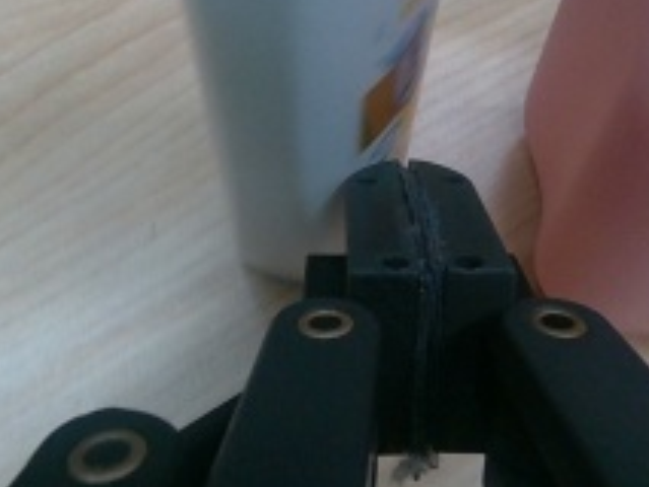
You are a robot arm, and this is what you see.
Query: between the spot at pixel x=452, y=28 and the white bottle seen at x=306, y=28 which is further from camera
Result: the spot at pixel x=452, y=28
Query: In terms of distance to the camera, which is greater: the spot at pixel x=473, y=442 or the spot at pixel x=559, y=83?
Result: the spot at pixel x=559, y=83
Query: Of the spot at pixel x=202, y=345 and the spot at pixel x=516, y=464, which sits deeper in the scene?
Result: the spot at pixel x=202, y=345
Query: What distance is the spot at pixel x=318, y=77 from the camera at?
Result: 9.5 centimeters
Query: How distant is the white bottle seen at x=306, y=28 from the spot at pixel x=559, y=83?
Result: 7.0 centimeters
